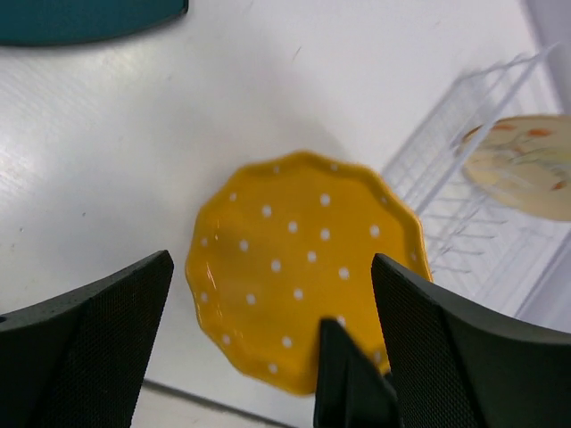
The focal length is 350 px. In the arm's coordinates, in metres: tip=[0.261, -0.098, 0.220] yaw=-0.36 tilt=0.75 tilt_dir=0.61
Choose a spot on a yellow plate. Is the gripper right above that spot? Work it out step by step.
Yellow plate: at (304, 267)
Where the gripper would land: (174, 176)
Offset right in the image: about 0.076 m
Offset up in the image: about -0.060 m
Image right, in the arm's axes = (cos(yaw), sin(yaw)) = (cos(-0.36), sin(-0.36)) = (0.936, -0.352)
Image up, in the arm's axes = (-sin(yaw), cos(yaw)) = (0.352, 0.936)
Move = offset right * image right + offset up * image up = 0.076 * (0.936, -0.352) + (-0.060) * (0.352, 0.936) = (0.050, -0.083) m
Target = tip + move = (0.261, -0.098) + (0.050, -0.083) = (0.311, -0.181) m
Length of the move = sqrt(0.050^2 + (-0.083)^2) = 0.097 m
Lined up (within 0.02 m)? 0.097 >= 0.02, so no
